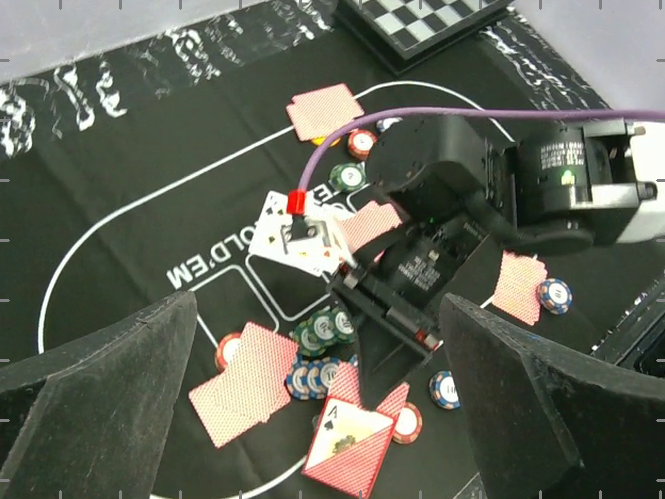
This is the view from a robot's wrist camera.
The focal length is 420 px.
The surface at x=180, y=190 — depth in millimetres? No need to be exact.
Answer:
505
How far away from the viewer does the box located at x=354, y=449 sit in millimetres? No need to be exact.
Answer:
378
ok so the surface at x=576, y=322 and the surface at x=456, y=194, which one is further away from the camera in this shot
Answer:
surface at x=576, y=322
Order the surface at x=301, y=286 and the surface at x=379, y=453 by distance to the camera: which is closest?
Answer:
surface at x=379, y=453
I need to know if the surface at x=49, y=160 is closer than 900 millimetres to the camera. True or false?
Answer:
true
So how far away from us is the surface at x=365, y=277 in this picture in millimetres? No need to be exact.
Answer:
327
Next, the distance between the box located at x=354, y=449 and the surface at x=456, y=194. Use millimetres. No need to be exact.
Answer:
246
